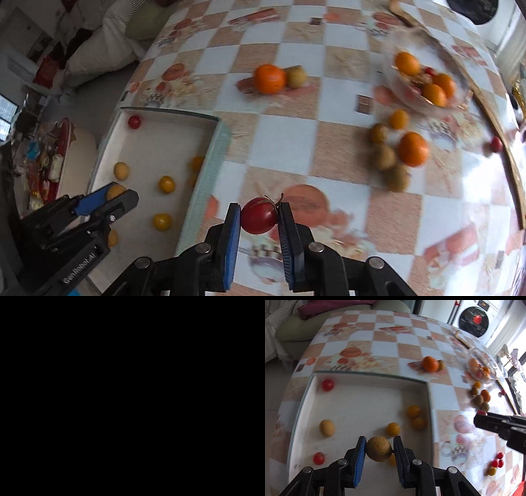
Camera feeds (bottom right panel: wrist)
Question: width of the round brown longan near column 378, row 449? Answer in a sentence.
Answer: Side to side, the width of the round brown longan near column 378, row 449 is about 2.4 cm.

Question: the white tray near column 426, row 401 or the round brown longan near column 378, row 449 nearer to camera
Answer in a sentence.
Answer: When the white tray near column 426, row 401 and the round brown longan near column 378, row 449 are compared by distance to the camera, the closer is the round brown longan.

